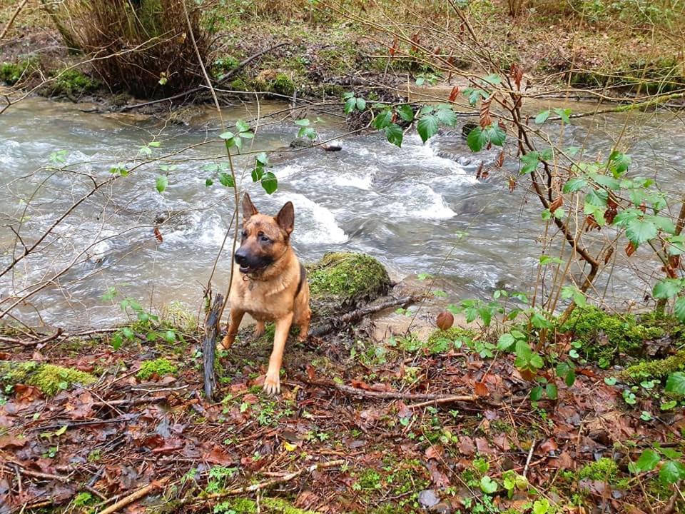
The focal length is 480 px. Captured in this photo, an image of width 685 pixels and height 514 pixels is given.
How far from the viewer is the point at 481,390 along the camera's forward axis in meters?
3.48

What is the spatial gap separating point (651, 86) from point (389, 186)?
26.9 feet

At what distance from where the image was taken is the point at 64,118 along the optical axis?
1248 cm

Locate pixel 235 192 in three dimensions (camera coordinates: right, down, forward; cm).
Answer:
(-86, -52, 385)

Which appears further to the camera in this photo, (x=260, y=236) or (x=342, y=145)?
(x=342, y=145)

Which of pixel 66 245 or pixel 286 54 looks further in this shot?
pixel 286 54

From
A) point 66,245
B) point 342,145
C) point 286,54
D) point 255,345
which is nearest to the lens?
point 255,345

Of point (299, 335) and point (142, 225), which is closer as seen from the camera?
point (299, 335)

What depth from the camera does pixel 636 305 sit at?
19.1 feet

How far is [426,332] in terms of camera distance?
5305mm

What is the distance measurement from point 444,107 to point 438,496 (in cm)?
220

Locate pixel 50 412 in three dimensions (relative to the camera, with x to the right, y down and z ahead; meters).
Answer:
(-1.96, 1.04, 3.21)

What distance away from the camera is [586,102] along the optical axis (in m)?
13.4

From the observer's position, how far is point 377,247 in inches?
314

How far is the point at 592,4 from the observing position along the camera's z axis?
6320 millimetres

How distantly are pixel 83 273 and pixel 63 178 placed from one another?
3.48 m

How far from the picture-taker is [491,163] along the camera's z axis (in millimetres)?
10953

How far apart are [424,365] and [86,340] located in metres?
3.16

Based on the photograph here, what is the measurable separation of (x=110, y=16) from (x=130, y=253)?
8.79 meters

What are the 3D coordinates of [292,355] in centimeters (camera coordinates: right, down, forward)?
(-45, 89, 432)

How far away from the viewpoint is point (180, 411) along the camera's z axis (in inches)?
132

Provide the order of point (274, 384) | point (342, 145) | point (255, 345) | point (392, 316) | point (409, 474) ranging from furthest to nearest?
point (342, 145) > point (392, 316) > point (255, 345) > point (274, 384) > point (409, 474)

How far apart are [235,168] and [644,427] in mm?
8555
